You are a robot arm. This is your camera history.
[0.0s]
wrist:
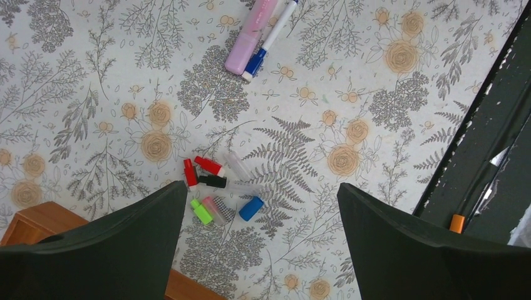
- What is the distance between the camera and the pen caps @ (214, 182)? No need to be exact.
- ~33 cm
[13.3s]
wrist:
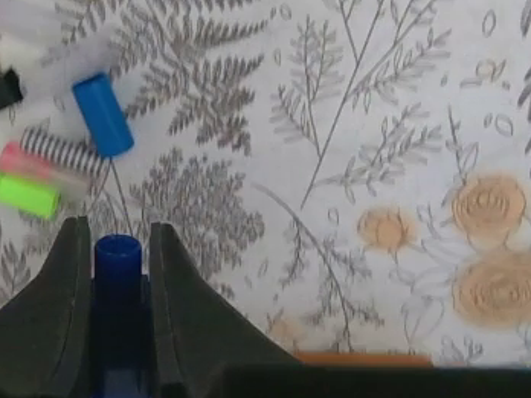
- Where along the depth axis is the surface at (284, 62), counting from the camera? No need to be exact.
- ~24 cm
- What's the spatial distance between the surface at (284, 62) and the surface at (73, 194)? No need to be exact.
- ~10 cm
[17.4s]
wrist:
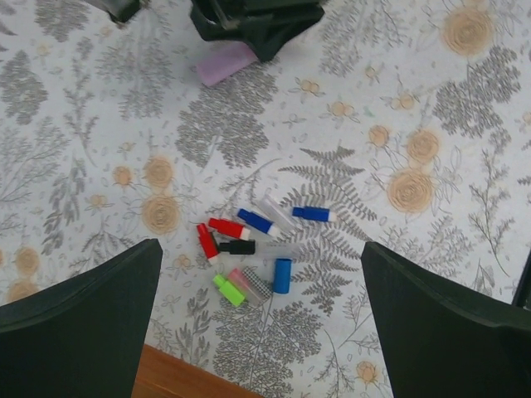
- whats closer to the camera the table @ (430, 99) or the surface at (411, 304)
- The surface at (411, 304)
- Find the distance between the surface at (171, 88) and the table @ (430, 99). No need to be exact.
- ~24 cm
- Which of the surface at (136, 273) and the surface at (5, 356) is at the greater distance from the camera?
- The surface at (136, 273)
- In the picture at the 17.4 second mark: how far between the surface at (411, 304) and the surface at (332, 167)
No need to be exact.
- ~24 cm
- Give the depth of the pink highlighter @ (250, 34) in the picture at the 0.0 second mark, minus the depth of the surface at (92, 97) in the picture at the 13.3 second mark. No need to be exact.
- 8 cm
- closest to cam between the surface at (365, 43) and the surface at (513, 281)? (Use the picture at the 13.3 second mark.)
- The surface at (365, 43)
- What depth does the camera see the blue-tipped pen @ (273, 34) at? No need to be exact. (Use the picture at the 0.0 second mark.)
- ~32 cm
